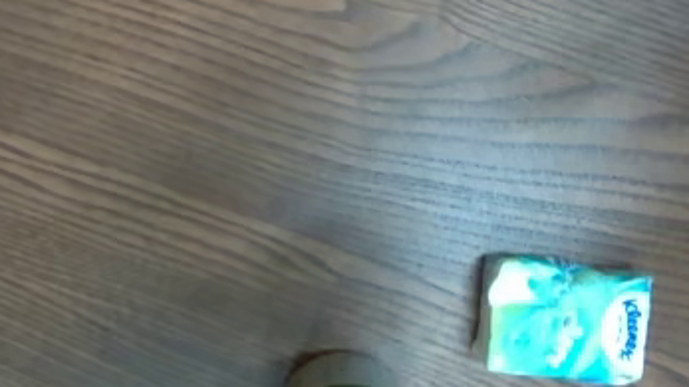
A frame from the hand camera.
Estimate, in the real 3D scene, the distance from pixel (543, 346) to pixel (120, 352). 20.6 centimetres
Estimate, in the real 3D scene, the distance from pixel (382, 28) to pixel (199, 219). 13.3 centimetres
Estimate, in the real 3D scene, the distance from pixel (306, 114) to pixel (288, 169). 2.9 centimetres
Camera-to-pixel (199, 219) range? 32.4 centimetres
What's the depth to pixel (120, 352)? 32.2 centimetres
